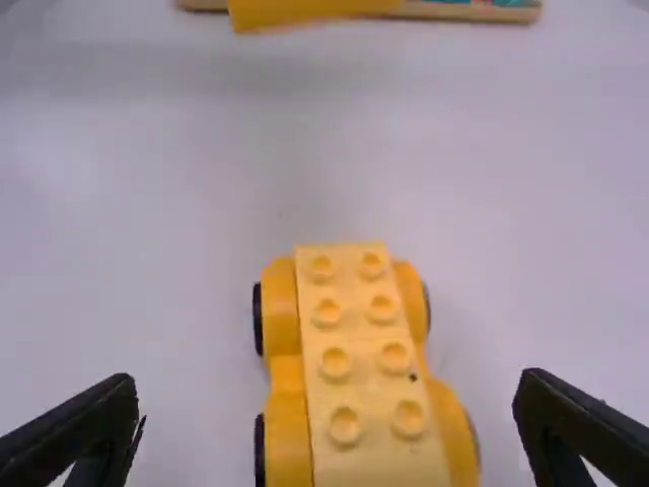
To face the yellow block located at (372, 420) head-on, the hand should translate 1 cm to the right and 1 cm down.
